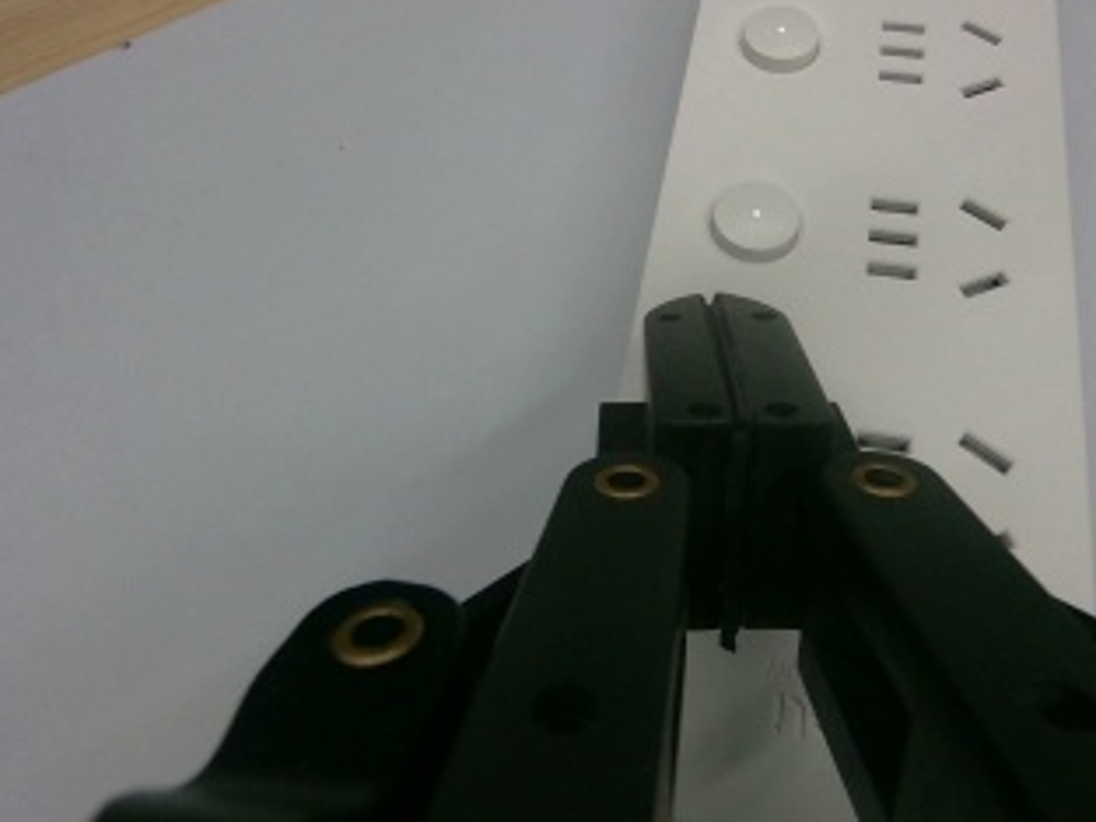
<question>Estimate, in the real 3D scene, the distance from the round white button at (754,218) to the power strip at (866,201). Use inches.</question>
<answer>0.8 in</answer>
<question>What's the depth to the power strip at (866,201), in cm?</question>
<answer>12.6 cm</answer>
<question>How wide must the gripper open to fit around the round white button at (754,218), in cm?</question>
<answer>1.4 cm</answer>
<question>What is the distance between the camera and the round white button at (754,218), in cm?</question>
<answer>12.3 cm</answer>
